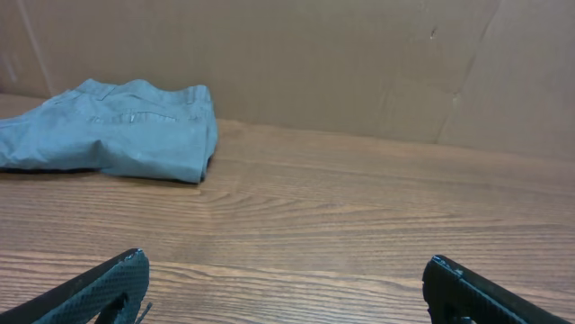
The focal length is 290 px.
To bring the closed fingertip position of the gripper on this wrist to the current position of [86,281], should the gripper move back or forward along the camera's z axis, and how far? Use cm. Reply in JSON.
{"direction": "back", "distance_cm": 2.6}

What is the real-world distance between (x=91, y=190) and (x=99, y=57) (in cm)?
30.5

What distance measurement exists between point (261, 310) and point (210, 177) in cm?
21.6

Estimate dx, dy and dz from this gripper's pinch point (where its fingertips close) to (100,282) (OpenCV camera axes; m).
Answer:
(-0.046, -0.004, -0.024)

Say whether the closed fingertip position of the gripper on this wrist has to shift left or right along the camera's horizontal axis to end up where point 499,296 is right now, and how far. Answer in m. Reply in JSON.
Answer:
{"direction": "right", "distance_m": 0.049}

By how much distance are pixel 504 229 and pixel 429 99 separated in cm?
28.9

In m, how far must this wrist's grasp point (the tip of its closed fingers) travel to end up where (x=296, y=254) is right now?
0.232

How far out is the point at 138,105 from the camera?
0.478 m

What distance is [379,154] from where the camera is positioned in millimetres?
562

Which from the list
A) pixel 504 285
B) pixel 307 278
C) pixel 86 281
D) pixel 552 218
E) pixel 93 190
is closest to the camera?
pixel 86 281

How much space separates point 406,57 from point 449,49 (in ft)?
0.262

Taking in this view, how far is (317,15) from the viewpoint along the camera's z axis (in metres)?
0.503

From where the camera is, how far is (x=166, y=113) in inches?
18.62

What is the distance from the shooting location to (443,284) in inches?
3.34

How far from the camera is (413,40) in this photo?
0.529 m

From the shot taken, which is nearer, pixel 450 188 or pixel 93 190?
pixel 93 190

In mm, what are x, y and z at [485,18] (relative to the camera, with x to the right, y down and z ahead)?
(349, -256, 512)

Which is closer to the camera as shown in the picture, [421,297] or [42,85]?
[421,297]

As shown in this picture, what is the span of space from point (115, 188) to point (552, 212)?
0.649m

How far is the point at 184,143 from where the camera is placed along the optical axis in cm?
41.2

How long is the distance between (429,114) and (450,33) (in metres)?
0.158

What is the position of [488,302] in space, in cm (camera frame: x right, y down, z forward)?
(4.6, 3.2, 6.6)

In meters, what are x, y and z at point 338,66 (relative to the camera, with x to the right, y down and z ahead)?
(0.093, -0.183, 0.551)

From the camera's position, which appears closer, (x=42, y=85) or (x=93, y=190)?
(x=93, y=190)

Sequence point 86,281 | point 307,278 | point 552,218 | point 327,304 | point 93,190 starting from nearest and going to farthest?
point 86,281 → point 327,304 → point 307,278 → point 93,190 → point 552,218

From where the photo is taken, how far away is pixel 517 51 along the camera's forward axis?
1.788 feet

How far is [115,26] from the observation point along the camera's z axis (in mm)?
506
